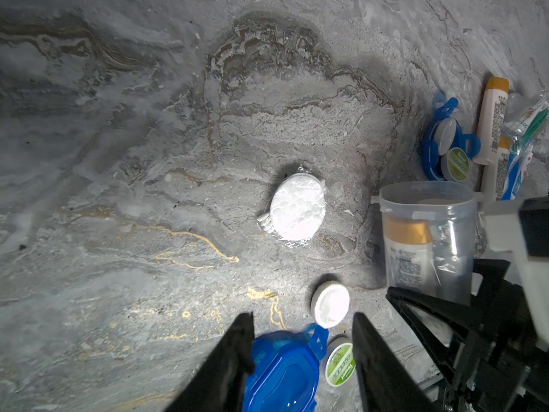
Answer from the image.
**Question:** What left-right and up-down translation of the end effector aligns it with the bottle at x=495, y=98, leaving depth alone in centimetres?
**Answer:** right: 28.9 cm / up: 5.4 cm

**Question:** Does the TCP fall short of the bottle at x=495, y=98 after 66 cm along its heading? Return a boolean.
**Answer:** false

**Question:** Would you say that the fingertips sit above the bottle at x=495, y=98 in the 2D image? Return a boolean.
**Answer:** false

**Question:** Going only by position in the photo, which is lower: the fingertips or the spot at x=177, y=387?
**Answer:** the spot at x=177, y=387

